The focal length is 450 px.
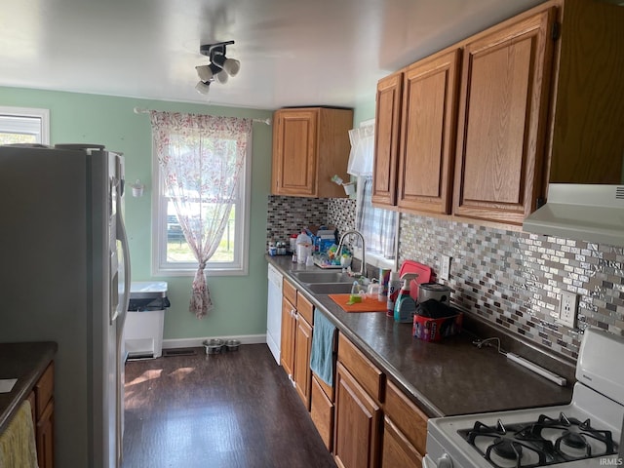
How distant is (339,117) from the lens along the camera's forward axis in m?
3.78

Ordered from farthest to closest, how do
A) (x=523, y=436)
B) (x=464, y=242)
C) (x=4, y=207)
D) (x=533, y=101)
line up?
(x=464, y=242), (x=4, y=207), (x=533, y=101), (x=523, y=436)

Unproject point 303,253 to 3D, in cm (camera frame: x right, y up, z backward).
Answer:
(-7, -17, -382)

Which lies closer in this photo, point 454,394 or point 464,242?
point 454,394

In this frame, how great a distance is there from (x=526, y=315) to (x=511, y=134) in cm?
76

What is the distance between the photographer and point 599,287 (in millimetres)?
1533

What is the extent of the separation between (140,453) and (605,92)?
9.23 ft

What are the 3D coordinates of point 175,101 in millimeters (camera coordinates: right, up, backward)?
(-1193, 1159, -3957)

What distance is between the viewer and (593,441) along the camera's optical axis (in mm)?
1281

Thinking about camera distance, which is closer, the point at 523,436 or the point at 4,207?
the point at 523,436

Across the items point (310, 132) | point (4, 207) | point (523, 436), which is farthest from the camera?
point (310, 132)

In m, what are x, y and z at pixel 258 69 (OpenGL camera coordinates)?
(-0.32, 0.99, -2.73)

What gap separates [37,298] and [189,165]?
2.25m

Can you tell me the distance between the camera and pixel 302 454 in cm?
262

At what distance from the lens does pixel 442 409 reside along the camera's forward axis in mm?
1395

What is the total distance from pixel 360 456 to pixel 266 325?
2.47 meters

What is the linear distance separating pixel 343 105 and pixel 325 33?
1751mm

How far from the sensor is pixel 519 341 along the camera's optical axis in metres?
1.85

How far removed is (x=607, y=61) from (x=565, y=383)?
1.12m

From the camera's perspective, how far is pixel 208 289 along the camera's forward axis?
165 inches

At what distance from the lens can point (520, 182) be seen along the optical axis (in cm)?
154

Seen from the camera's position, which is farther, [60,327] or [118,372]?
[118,372]

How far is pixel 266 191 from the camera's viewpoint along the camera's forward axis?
4289 millimetres
